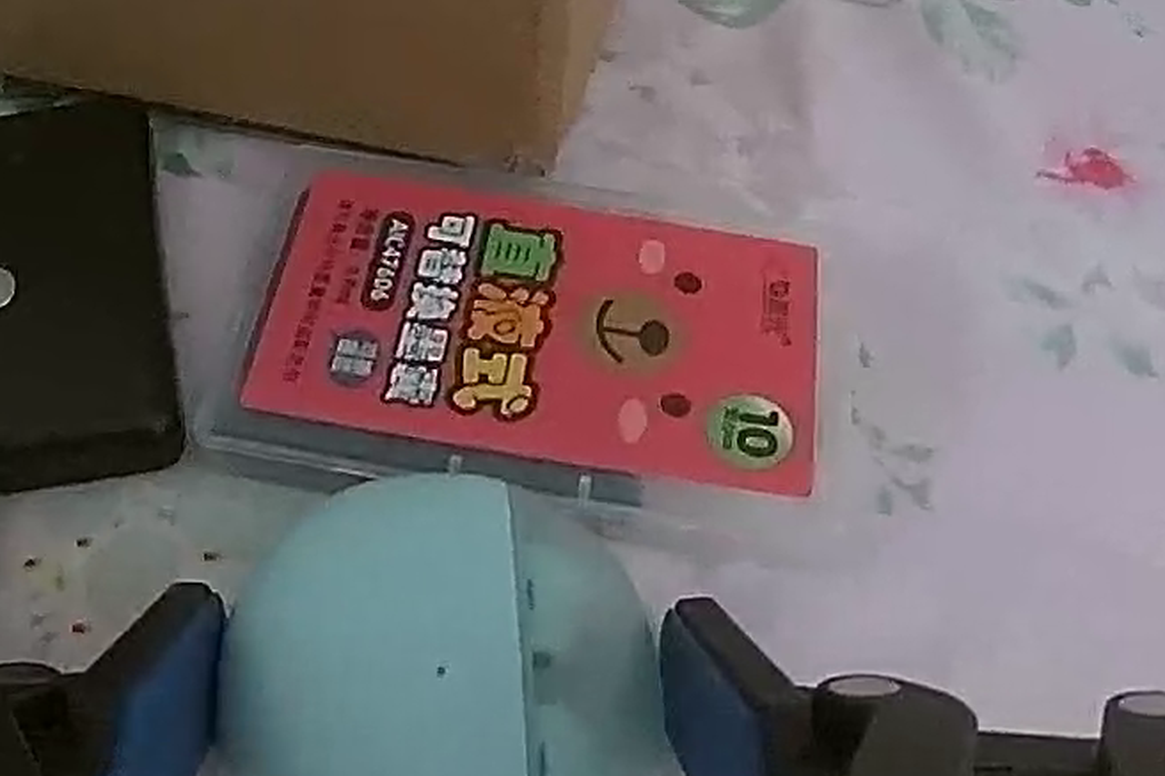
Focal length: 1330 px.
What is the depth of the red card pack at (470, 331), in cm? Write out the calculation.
Real size: about 7.8 cm
Endpoints: (262, 300), (818, 383)
Size in pixels = sqrt((818 - 262)^2 + (383 - 300)^2) = 562 px
Depth = focal length * real size / size in pixels = 1330 * 7.8 / 562 = 18.5 cm
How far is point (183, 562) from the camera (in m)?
0.170
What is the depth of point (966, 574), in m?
0.170
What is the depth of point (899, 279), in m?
0.201
